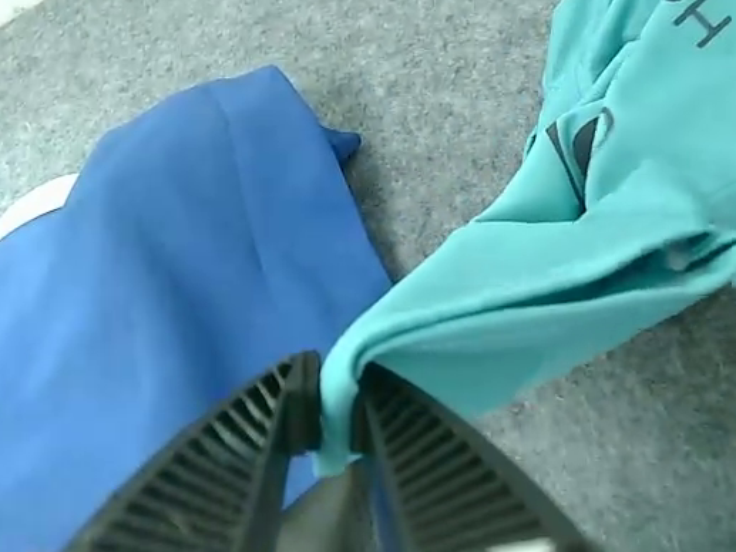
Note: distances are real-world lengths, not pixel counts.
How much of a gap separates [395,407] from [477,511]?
2.8 centimetres

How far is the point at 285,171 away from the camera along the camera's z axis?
0.285 meters

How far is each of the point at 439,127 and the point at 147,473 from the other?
0.271 metres

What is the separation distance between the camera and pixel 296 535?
0.251 metres

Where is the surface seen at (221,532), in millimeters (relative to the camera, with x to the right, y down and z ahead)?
(-19, 33, 84)

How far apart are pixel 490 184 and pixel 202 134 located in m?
0.138

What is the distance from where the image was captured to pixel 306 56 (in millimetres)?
381

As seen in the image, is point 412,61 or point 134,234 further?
point 412,61

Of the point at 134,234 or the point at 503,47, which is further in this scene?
the point at 503,47

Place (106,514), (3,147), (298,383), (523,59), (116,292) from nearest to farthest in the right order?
(106,514), (298,383), (116,292), (523,59), (3,147)

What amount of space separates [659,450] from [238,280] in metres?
0.184

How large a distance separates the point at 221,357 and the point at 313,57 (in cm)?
20.2

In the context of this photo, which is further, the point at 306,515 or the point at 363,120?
the point at 363,120

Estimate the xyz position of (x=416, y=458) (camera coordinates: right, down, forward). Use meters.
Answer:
(0.007, 0.028, 0.099)

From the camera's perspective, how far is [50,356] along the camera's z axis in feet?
0.811

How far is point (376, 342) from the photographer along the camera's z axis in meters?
0.125

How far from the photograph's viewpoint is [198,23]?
1.385 feet

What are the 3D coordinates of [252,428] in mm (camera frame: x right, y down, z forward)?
(-19, 25, 107)

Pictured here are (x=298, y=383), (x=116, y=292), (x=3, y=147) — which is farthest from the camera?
(x=3, y=147)

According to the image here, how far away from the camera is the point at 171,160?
10.42 inches

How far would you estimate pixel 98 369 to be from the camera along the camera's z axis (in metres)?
0.244

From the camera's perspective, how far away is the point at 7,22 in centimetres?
50.0
